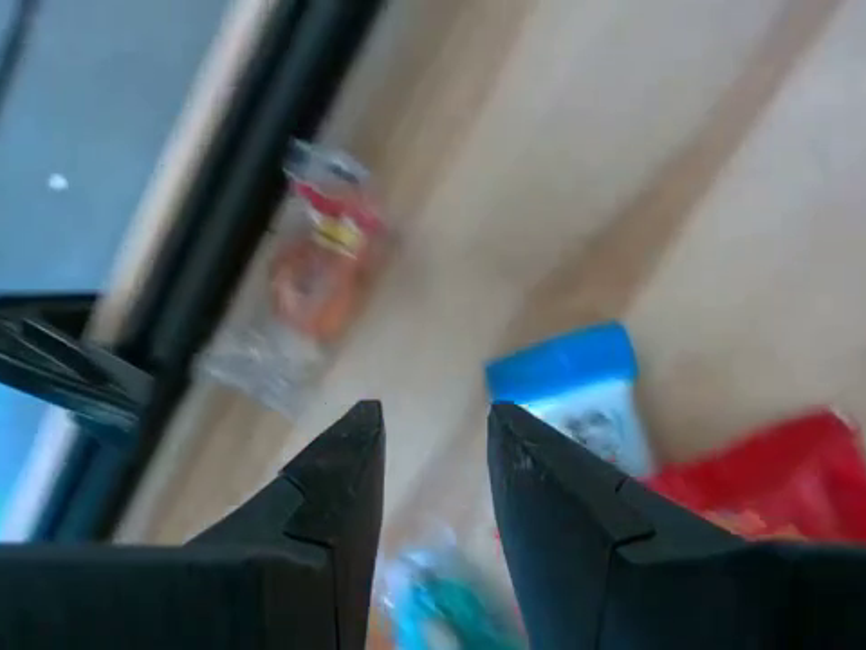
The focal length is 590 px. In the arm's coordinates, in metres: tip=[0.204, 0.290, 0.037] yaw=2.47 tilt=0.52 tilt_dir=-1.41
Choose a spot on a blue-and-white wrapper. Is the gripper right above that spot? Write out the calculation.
Blue-and-white wrapper: pixel (574, 389)
Spot straight below the gripper: (498, 402)
Error right in the image ≈ 0.020 m
Error up in the image ≈ 0.005 m
Image right, in the arm's axes = (cos(yaw), sin(yaw)) = (cos(2.47), sin(2.47)) = (-0.783, 0.622)
Image up, in the arm's axes = (-sin(yaw), cos(yaw)) = (-0.622, -0.783)
Move = error right × image right + error up × image up = 0.020 × (-0.783, 0.622) + 0.005 × (-0.622, -0.783) = (-0.019, 0.009) m
Target = tip + move = (0.204, 0.290) + (-0.019, 0.009) = (0.185, 0.299) m
Length of the move = √((-0.019)² + 0.009²) = 0.021 m
Lined up (within 0.02 m)? 0.021 ≥ 0.02, so no
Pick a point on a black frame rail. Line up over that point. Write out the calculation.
Black frame rail: pixel (222, 199)
Spot straight below the gripper: (498, 402)
Error right in the image ≈ -0.071 m
Error up in the image ≈ 0.054 m
Image right, in the arm's axes = (cos(yaw), sin(yaw)) = (cos(2.47), sin(2.47)) = (-0.783, 0.622)
Image up, in the arm's axes = (-sin(yaw), cos(yaw)) = (-0.622, -0.783)
Move = error right × image right + error up × image up = -0.071 × (-0.783, 0.622) + 0.054 × (-0.622, -0.783) = (0.022, -0.086) m
Target = tip + move = (0.204, 0.290) + (0.022, -0.086) = (0.226, 0.204) m
Length of the move = √(0.022² + (-0.086)²) = 0.089 m
Already lined up (within 0.02 m)? 0.089 ≥ 0.02, so no
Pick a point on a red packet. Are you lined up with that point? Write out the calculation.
Red packet: pixel (773, 479)
Spot straight below the gripper: (498, 402)
Error right in the image ≈ 0.060 m
Error up in the image ≈ -0.013 m
Image right, in the arm's axes = (cos(yaw), sin(yaw)) = (cos(2.47), sin(2.47)) = (-0.783, 0.622)
Image up, in the arm's axes = (-sin(yaw), cos(yaw)) = (-0.622, -0.783)
Move = error right × image right + error up × image up = 0.060 × (-0.783, 0.622) + (-0.013) × (-0.622, -0.783) = (-0.039, 0.047) m
Target = tip + move = (0.204, 0.290) + (-0.039, 0.047) = (0.165, 0.337) m
Length of the move = √((-0.039)² + 0.047²) = 0.061 m
Lined up (within 0.02 m)? 0.061 ≥ 0.02, so no
